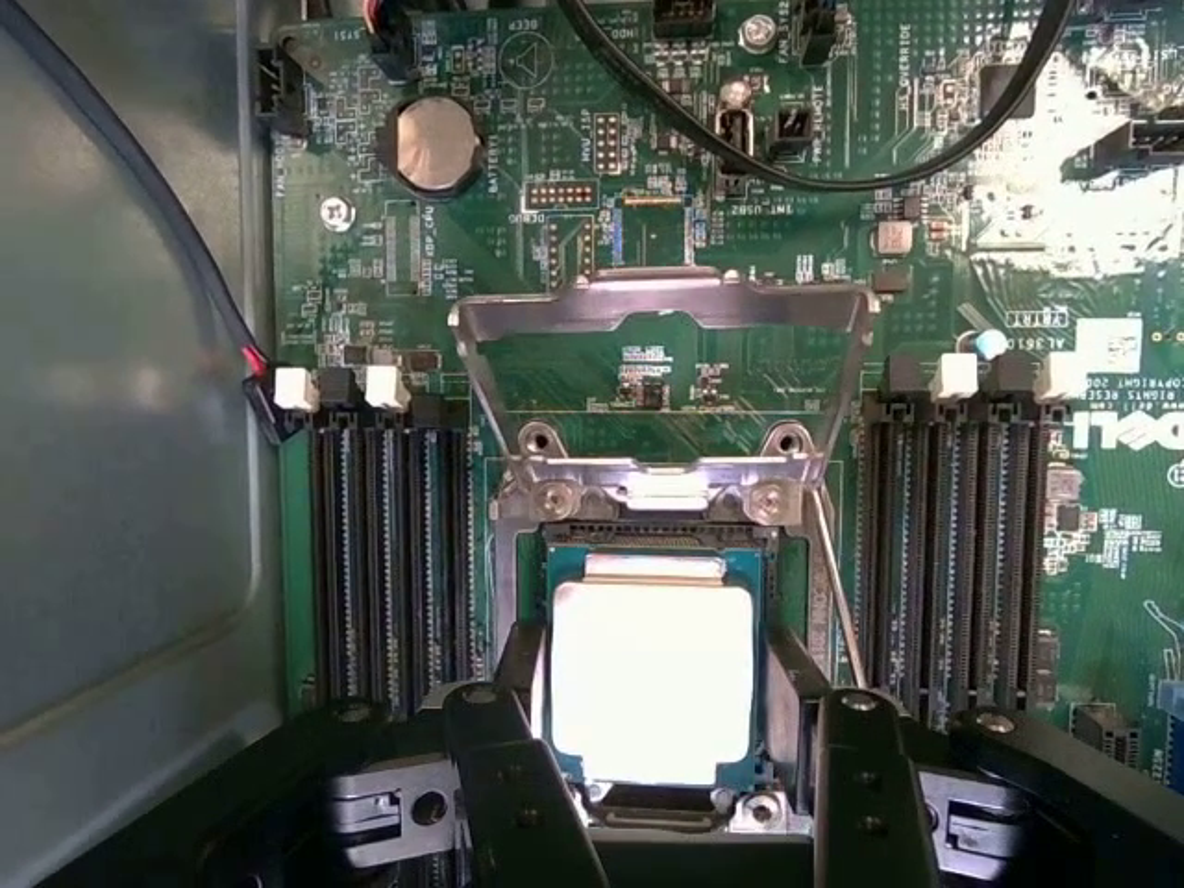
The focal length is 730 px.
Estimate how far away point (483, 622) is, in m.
0.172
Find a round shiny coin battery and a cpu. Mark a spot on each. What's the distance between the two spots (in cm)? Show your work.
Round shiny coin battery: pixel (431, 143), depth ≈ 16.1 cm
Cpu: pixel (652, 676), depth ≈ 14.3 cm
Difference in the image plane ≈ 12.2 cm
Depth difference = 16.1 - 14.3 = 1.8 cm
Total distance = sqrt(difference in the image plane^2 + depth difference^2) = sqrt(12.2^2 + 1.8^2) = 12.3 cm
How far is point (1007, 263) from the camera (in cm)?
15.5
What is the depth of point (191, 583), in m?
0.148
